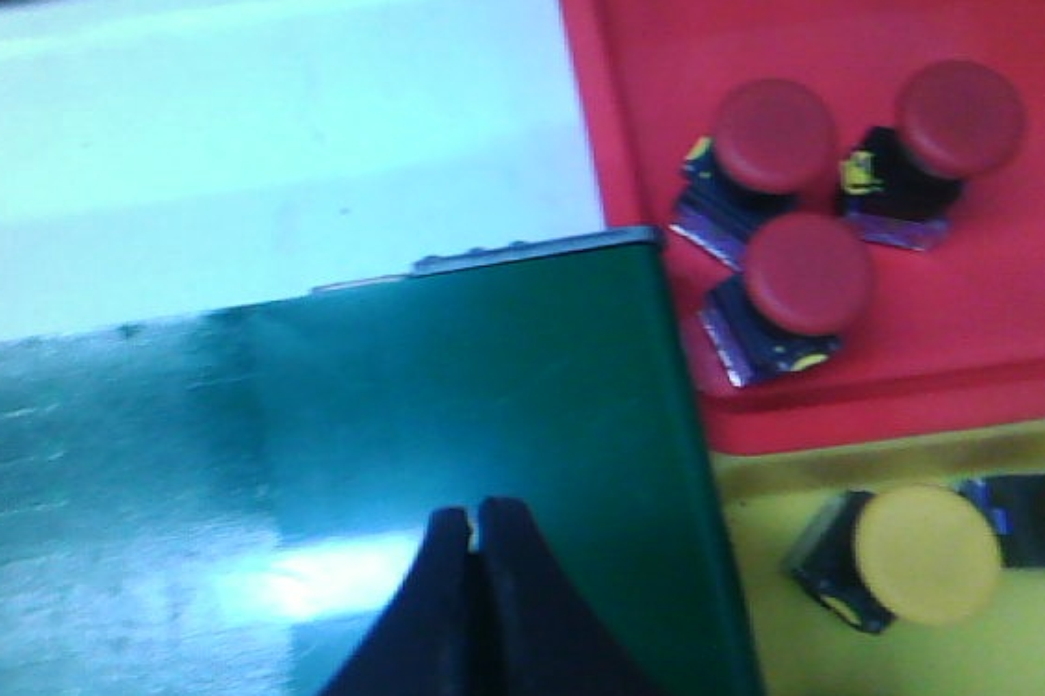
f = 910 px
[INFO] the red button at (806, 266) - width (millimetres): 36
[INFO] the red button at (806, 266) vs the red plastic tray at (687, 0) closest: red button
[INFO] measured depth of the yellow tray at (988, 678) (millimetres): 312
